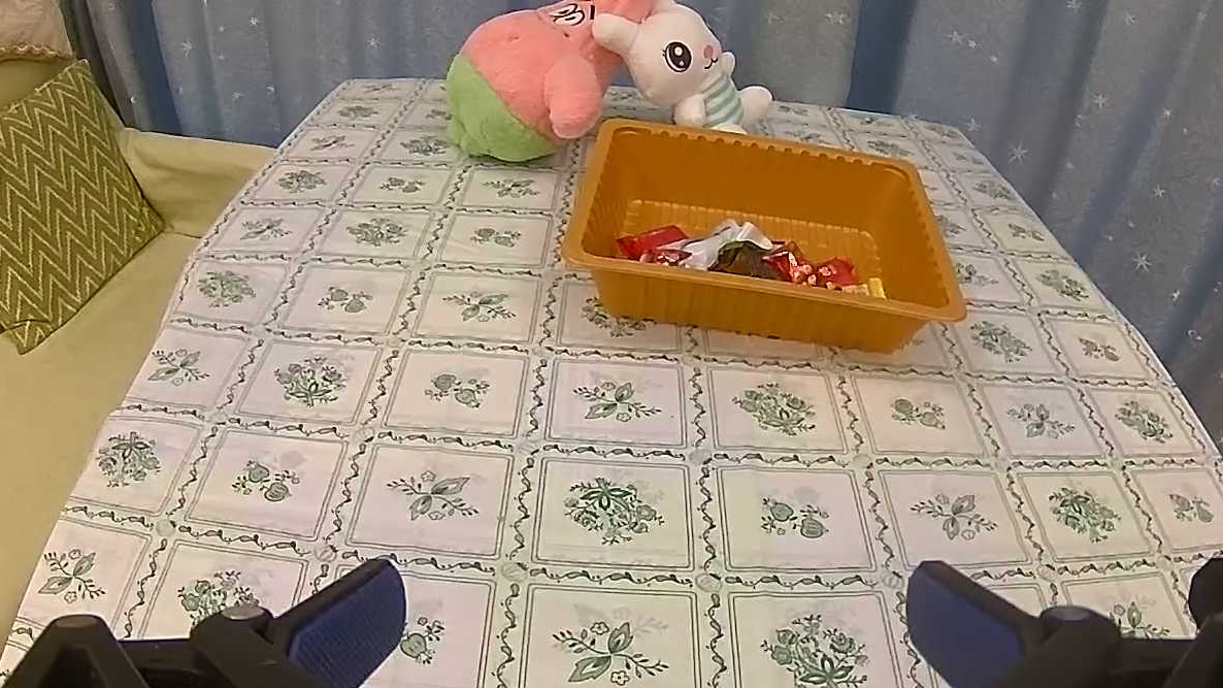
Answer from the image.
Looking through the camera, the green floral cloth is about 15.6 in away.
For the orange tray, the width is 10.6 in.
